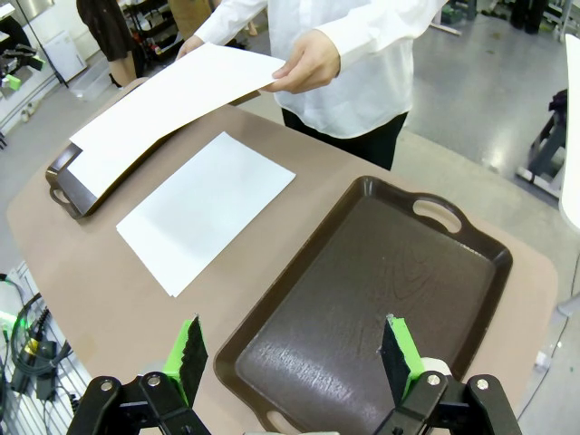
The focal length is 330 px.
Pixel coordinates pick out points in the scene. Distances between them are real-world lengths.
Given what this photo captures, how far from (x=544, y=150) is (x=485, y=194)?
37.5 cm

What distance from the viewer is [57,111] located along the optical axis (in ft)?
8.473

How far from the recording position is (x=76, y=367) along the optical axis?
1.714 feet

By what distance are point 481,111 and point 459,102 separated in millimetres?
147

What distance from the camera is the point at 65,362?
53.3 cm

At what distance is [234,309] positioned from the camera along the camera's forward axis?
1.614 feet

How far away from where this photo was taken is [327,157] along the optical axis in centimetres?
59.4

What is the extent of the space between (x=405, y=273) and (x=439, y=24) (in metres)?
2.788

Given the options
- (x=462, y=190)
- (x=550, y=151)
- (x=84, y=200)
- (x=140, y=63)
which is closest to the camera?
(x=84, y=200)

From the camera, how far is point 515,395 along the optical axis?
12.28 inches

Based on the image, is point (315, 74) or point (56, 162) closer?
point (315, 74)

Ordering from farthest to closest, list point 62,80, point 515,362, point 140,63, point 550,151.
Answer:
1. point 62,80
2. point 140,63
3. point 550,151
4. point 515,362

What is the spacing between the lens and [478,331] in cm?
37.0

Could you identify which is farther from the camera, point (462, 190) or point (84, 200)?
point (462, 190)

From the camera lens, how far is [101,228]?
0.631m

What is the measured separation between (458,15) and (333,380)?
3133 mm

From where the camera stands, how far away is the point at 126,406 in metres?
0.083

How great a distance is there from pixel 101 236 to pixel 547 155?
1.710 m

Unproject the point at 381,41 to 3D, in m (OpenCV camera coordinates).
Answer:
(0.137, -0.263, 0.402)

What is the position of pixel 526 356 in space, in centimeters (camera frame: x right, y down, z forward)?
(32.1, 17.2, 33.3)

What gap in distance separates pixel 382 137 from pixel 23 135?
12.119 ft

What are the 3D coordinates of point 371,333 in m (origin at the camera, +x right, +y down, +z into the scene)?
(0.115, 0.140, 0.416)

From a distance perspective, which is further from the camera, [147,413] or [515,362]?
[515,362]
